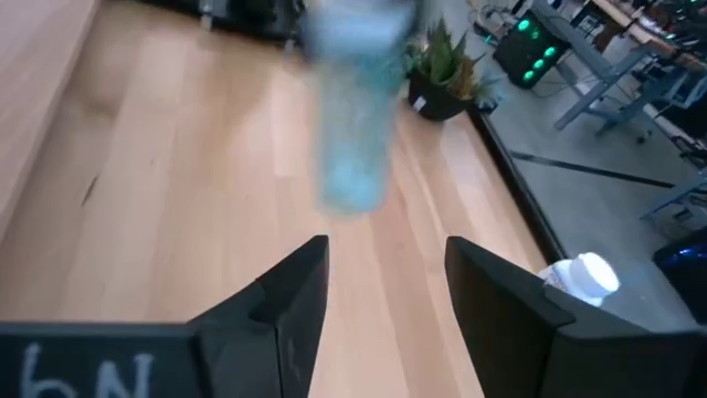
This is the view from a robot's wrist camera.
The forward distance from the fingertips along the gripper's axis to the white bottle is 19 cm.
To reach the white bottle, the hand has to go right.
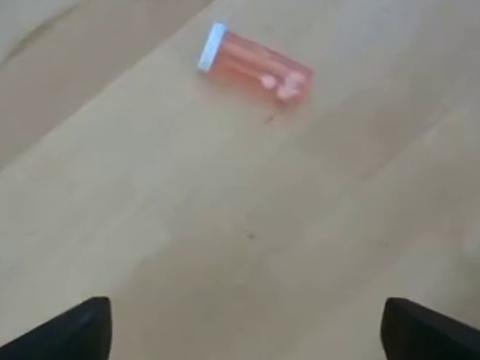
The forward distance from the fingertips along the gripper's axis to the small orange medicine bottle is 20 cm.
